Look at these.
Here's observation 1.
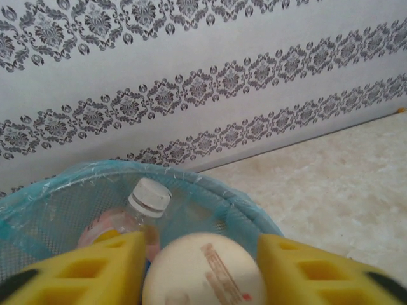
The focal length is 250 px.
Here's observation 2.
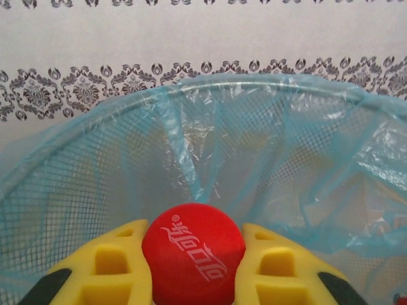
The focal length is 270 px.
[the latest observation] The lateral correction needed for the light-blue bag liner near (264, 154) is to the right.
